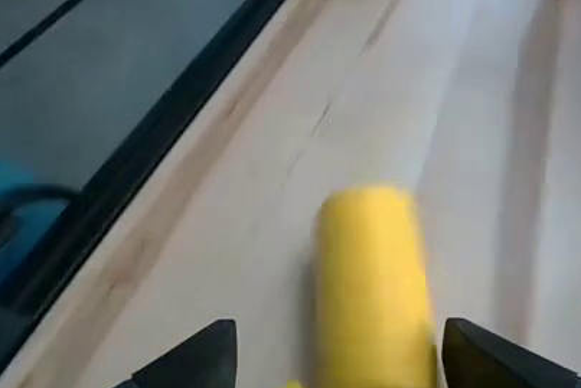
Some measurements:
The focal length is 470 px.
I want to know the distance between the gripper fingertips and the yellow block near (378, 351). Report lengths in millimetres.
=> 10 mm
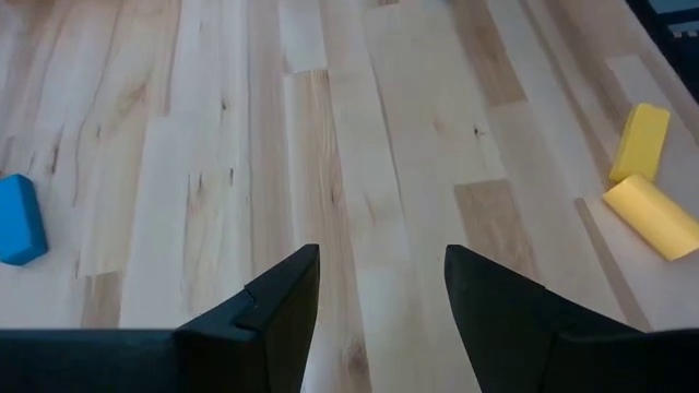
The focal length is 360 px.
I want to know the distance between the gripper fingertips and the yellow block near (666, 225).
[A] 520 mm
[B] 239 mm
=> B
